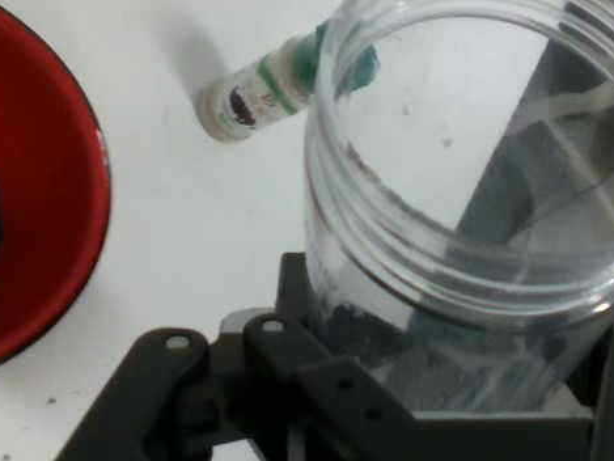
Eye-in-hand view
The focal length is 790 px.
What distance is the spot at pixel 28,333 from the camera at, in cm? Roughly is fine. about 29 cm
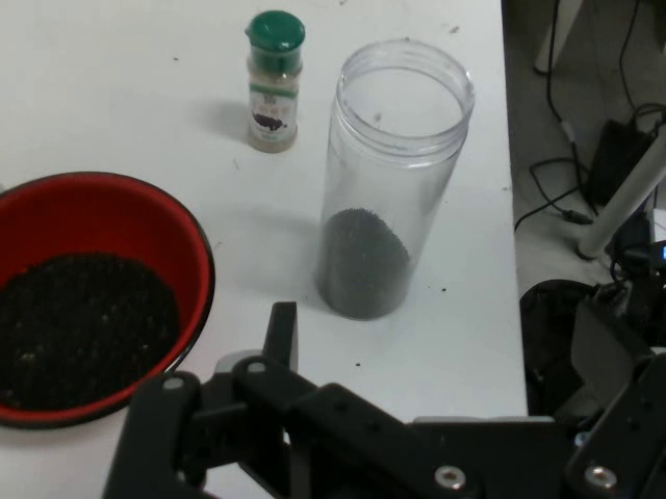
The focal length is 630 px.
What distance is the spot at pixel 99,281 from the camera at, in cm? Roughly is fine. about 39 cm
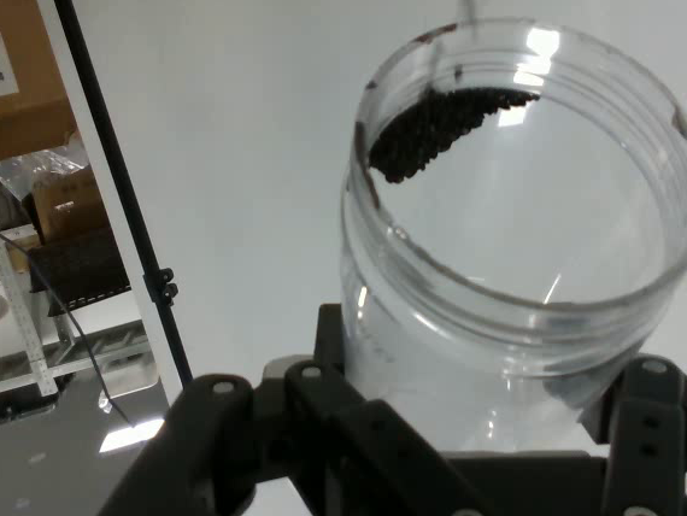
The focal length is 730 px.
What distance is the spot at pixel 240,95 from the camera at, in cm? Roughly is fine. about 92 cm
